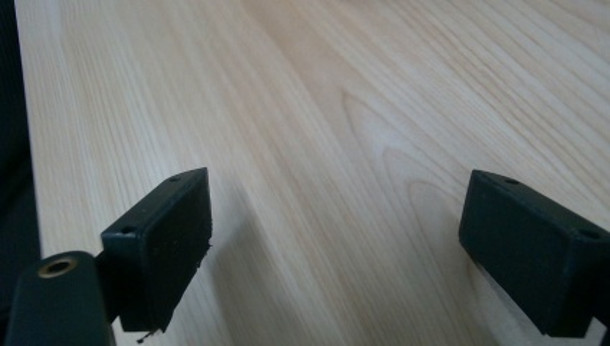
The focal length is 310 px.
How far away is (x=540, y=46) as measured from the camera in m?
0.134

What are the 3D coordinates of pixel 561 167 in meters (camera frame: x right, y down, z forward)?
(0.091, -0.002, 0.109)

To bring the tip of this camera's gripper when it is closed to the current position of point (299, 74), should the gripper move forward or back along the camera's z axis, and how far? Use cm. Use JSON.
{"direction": "forward", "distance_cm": 2.6}

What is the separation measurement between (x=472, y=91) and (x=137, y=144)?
14.0 centimetres

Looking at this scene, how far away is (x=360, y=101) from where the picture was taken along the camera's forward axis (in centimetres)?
12.9

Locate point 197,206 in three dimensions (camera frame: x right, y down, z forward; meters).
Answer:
(-0.029, 0.009, 0.085)

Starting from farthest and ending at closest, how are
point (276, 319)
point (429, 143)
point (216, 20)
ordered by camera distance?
1. point (216, 20)
2. point (429, 143)
3. point (276, 319)

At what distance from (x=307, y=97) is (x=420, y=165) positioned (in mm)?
54

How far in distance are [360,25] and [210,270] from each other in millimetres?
127

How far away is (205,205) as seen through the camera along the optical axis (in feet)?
0.293

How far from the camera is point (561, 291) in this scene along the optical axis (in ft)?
0.206

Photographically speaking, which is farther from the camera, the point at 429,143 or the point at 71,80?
the point at 71,80

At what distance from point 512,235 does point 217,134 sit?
0.345 feet

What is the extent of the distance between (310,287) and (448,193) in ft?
0.187

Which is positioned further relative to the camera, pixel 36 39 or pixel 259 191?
pixel 36 39

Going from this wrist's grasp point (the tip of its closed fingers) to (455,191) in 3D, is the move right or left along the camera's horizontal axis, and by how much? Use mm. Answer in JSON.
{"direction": "right", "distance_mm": 44}

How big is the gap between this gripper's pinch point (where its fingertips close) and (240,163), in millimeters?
36

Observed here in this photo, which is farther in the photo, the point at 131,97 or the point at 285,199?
the point at 131,97

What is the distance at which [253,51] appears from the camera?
0.148m

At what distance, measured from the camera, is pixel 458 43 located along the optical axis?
139 mm

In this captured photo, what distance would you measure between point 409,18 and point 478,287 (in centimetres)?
12.2

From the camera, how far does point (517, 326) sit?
0.292 ft

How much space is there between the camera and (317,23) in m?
0.152

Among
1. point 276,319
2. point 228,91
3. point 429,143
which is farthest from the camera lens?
point 228,91

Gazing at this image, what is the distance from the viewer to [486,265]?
0.278 feet

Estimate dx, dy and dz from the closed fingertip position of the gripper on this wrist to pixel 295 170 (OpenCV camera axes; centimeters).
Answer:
(-1.2, -0.9, 0.5)

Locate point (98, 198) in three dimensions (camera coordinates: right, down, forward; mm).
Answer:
(-80, 9, 120)
